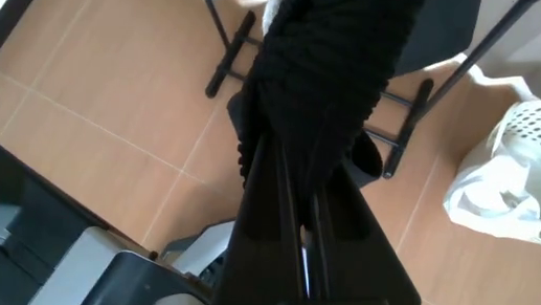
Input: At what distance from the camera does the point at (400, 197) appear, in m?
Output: 1.232 m
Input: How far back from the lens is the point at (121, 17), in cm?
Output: 153.9 cm
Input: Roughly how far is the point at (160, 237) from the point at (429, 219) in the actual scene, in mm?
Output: 983 mm
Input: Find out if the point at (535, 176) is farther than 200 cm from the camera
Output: no
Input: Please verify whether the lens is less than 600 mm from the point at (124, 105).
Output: no
